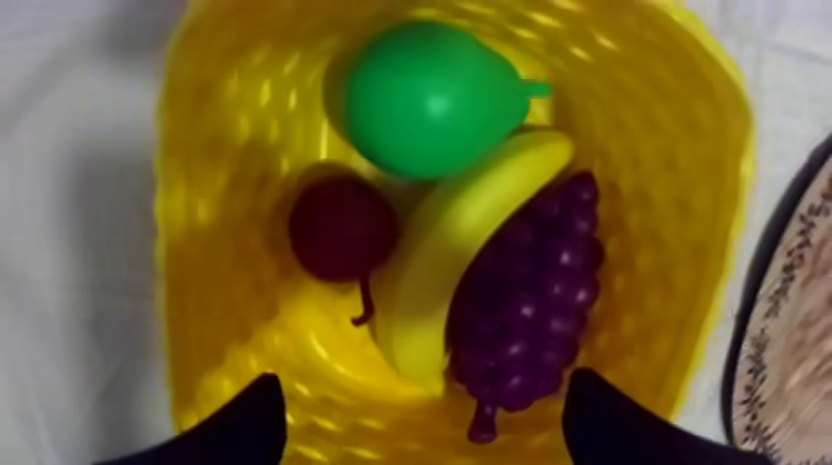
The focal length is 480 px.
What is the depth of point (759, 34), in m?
0.211
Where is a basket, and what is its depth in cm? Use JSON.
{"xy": [383, 423], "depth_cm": 23.5}
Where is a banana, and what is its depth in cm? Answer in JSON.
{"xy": [472, 202], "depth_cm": 20.0}
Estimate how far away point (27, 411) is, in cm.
29.5
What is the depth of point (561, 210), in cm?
19.8
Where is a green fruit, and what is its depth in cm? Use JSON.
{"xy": [437, 94], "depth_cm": 17.1}
